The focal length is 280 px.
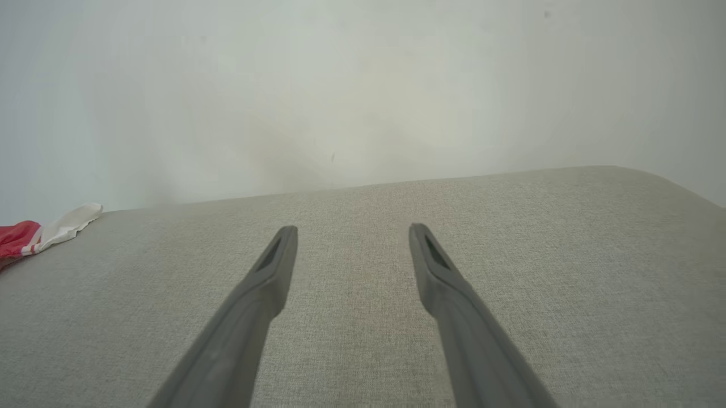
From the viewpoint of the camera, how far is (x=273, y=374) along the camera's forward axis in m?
0.18

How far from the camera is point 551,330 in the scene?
0.18 meters

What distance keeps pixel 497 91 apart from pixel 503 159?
0.426 feet

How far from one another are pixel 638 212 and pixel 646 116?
34.4cm

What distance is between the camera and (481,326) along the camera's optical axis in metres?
0.07

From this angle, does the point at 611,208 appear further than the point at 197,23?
No

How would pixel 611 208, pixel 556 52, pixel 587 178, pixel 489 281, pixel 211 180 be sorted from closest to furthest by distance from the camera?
pixel 489 281 → pixel 611 208 → pixel 587 178 → pixel 556 52 → pixel 211 180

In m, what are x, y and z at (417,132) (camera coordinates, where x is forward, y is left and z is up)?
(0.530, -0.106, 0.132)

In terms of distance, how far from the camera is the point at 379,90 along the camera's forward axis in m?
0.50

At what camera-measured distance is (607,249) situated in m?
0.24

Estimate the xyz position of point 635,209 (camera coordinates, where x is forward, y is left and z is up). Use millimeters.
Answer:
(286, -291, -8)

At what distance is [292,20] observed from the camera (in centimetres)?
45.8

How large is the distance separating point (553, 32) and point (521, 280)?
443mm

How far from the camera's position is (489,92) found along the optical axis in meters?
0.49

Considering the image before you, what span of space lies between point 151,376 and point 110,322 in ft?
0.27

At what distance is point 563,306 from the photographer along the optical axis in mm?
194

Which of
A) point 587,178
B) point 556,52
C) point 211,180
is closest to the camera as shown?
point 587,178

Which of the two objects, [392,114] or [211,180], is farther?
[211,180]

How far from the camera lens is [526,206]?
0.31 metres

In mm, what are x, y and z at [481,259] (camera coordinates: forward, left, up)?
(242, -104, -50)

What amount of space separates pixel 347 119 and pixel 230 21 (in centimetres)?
25.5

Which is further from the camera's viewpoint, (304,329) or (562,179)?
(562,179)

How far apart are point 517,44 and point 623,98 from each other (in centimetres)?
21.9
